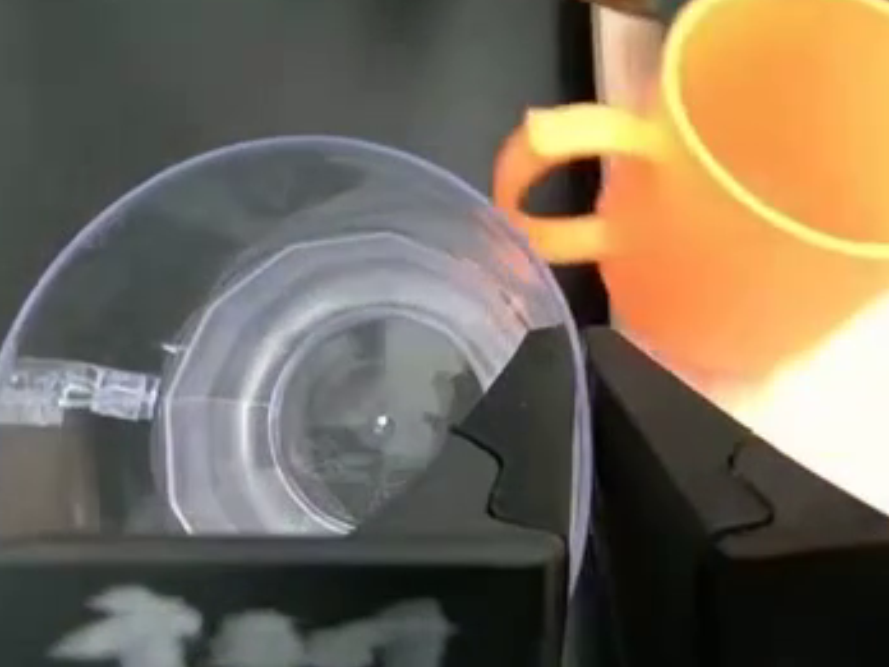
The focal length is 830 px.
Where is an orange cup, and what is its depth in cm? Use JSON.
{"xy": [803, 164], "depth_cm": 25.6}
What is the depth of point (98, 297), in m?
0.118
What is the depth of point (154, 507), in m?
0.122
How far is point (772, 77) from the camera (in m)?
0.238
